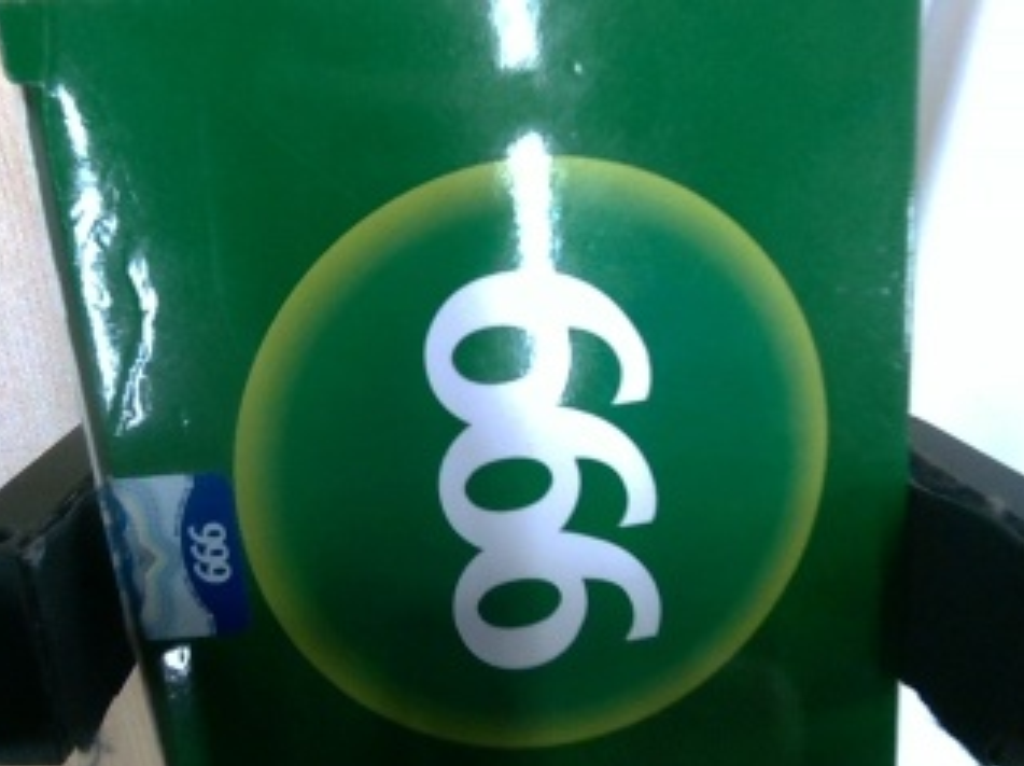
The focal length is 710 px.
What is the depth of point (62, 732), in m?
0.07
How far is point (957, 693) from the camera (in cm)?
6.6
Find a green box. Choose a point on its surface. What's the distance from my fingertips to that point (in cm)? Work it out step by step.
Where the fingertips would meet: pixel (490, 428), depth ≈ 11.2 cm
Green box: pixel (479, 244), depth ≈ 5.2 cm
Forward = object depth − fingertip depth = 5.2 − 11.2 = -6.0 cm
Right of the fingertips ≈ -0.6 cm
Down from the fingertips ≈ -1.7 cm
Distance = √(forward² + right² + down²) = √((-6.0)² + (-0.6)² + (-1.7)²) = 6.3 cm
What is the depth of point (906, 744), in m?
0.13
